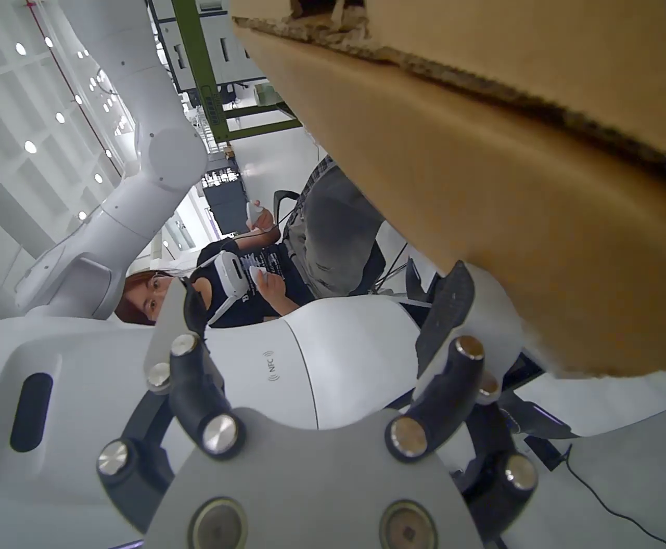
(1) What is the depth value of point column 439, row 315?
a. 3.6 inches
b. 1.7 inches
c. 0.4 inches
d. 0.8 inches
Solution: a
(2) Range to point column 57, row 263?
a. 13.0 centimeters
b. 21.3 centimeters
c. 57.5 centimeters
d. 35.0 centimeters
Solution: d
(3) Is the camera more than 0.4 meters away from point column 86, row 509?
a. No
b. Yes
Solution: a
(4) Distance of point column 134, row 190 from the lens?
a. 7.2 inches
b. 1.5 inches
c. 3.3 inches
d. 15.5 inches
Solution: d
